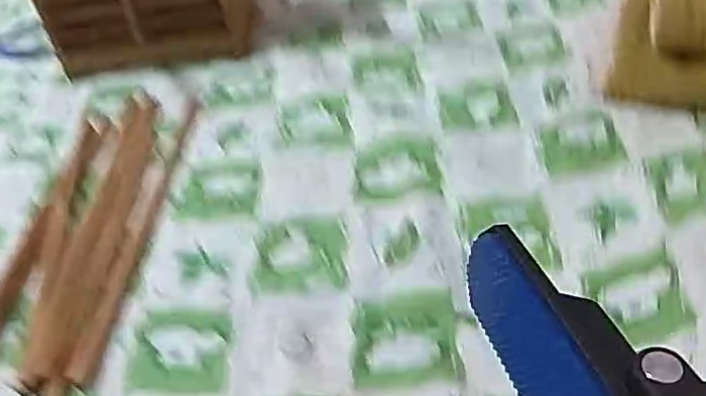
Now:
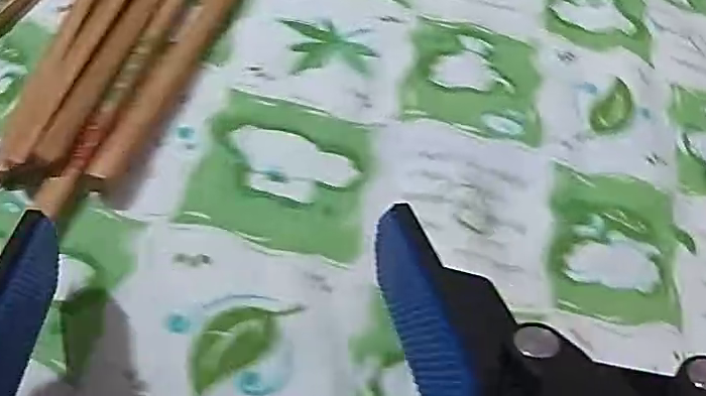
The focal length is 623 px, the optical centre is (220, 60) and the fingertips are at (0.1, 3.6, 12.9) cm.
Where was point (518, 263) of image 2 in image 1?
[330, 368]
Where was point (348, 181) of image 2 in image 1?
[218, 347]
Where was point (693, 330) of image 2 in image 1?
[473, 378]
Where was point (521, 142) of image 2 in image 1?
[332, 289]
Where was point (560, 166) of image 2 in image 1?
[359, 298]
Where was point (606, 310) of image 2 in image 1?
[394, 382]
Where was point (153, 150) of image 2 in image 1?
[105, 356]
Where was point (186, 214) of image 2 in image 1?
[128, 388]
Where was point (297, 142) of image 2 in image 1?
[186, 331]
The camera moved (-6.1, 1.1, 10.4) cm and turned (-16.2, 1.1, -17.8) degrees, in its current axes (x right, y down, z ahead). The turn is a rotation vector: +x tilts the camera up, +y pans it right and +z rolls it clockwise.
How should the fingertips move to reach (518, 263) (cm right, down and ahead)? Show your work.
In image 1: (330, 368)
Lens distortion: too large to triangulate
Depth by eye ≈ 12.9 cm
Right of the camera ≈ 7.0 cm
Down from the camera ≈ 4.8 cm
Offset = (right, down, depth) - fingertips = (7.0, 4.8, 12.9) - (0.1, 3.6, 12.9) = (6.9, 1.2, 0.0) cm
Would closing now pinch that exact spot? no
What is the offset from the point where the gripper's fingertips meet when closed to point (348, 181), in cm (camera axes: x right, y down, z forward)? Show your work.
In image 1: (218, 347)
Lens distortion: large, but it mostly cancels out here
Without the rotation = (218, 347) rotated by (16.2, -1.1, 17.8) degrees = (152, 142)
Disparity in x = 152 - 348 = -196 px
Pixels from centre = 152 - 220 = -68 px
Depth = (focal length * move right - pixels from centre * move ahead) / disparity = (623 * (-6.1) - (-68) * 10.4) / (-196) = (-3800.3 - (-707.2)) / (-196) = -3093.1 / (-196) = 15.8 cm
Right of the camera = (x - centre x) * depth / focal length = (348 - 220) * 15.8 / 623 = 3.2 cm
Down from the camera = (y - centre y) * depth / focal length = (181 - 60) * 15.8 / 623 = 3.1 cm
Offset = (right, down, depth) - fingertips = (3.2, 3.1, 15.8) - (0.1, 3.6, 12.9) = (3.1, -0.5, 2.9) cm
Would closing now pinch that exact spot? no
